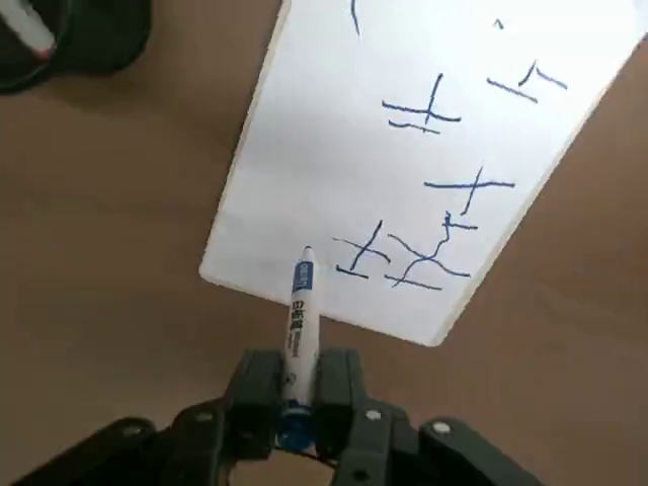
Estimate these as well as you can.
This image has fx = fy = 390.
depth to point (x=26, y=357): 13.3 inches
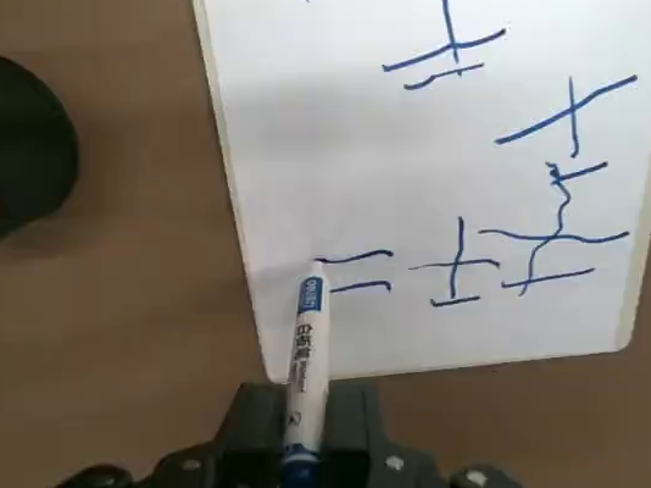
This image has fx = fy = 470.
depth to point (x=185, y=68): 8.7 inches
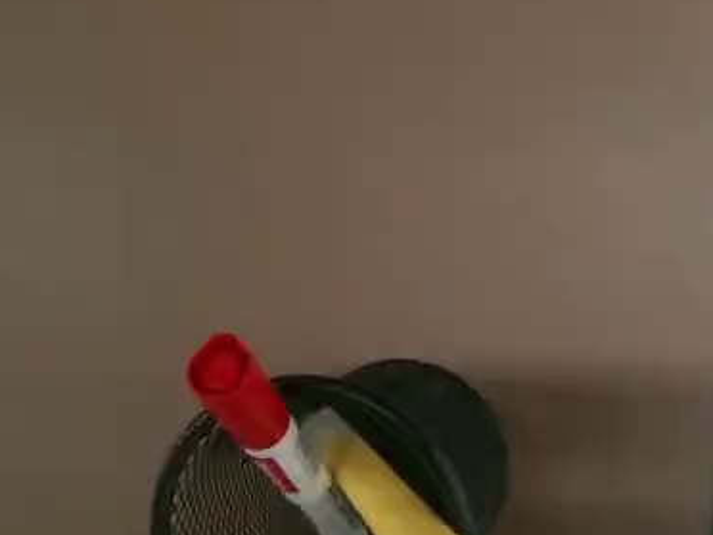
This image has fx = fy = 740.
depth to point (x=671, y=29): 10.0 inches
